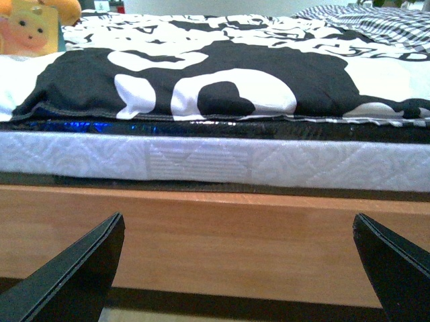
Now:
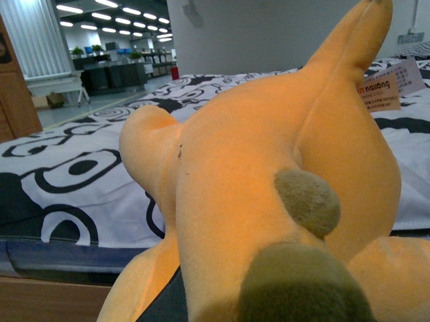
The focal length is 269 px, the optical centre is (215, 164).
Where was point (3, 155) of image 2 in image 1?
out of view
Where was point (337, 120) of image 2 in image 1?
out of view
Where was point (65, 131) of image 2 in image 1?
out of view
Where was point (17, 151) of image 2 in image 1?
out of view
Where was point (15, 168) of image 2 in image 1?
out of view
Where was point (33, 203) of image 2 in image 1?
out of view
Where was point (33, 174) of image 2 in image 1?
out of view
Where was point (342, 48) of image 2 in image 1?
out of view
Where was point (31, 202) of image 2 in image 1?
out of view
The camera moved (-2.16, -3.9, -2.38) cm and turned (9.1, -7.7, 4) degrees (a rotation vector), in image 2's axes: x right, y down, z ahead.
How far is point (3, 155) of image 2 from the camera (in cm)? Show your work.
In image 1: out of view, so can't triangulate
Estimated depth ≈ 39.6 cm
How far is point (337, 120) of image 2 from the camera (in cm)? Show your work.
In image 1: out of view, so can't triangulate
Estimated depth ≈ 12.3 cm
